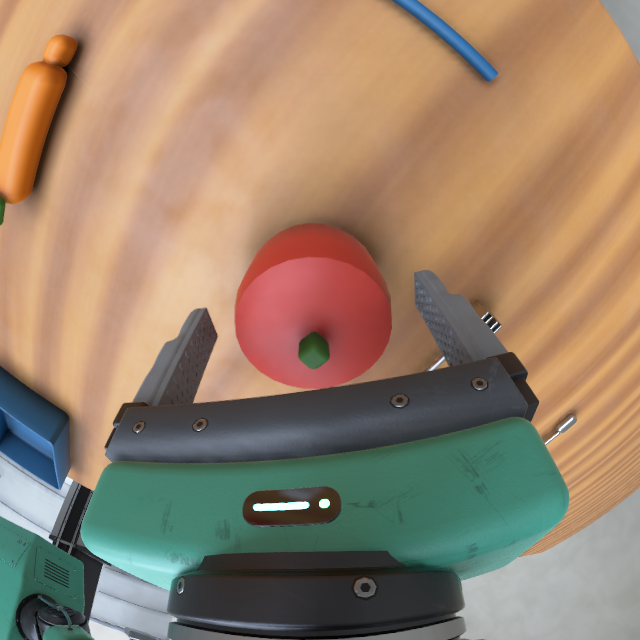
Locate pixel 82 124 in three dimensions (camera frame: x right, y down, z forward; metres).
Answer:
(-0.158, -0.130, 0.137)

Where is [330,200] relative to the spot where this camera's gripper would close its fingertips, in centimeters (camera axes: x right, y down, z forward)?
(1.1, -6.4, 1.5)

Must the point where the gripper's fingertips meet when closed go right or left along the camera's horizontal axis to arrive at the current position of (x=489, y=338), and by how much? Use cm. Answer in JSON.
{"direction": "right", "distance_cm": 6.5}

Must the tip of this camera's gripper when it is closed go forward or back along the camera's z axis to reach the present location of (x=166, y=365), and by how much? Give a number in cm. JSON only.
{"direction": "back", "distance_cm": 4.4}

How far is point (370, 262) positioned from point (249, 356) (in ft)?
0.261

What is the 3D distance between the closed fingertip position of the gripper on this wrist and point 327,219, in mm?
59

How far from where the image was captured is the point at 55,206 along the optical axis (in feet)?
0.540

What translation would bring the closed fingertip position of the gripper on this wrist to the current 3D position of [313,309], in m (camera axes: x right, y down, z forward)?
(0.002, 0.003, -0.023)

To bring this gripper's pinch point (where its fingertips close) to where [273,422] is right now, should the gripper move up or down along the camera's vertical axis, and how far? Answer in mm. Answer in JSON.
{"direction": "down", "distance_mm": 32}

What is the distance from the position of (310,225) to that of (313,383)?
0.292 ft

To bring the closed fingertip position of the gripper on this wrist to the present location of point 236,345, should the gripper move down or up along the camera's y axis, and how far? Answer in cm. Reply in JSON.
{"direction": "down", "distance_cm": 2.7}

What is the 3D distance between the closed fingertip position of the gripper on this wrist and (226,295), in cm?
7.7

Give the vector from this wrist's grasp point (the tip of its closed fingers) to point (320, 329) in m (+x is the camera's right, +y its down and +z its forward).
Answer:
(0.005, 0.012, -0.017)

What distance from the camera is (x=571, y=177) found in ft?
0.538

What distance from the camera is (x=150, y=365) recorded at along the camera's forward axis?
9.65 inches

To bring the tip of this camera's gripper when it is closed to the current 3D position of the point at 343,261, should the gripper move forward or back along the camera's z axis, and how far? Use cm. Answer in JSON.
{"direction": "back", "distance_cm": 2.6}

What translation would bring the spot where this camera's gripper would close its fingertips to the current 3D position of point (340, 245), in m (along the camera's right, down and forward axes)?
(0.015, -0.028, -0.016)

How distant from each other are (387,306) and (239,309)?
0.072 m

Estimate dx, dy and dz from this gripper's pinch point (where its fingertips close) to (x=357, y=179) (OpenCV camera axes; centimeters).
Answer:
(2.7, -7.5, 0.8)

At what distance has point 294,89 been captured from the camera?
0.468 feet
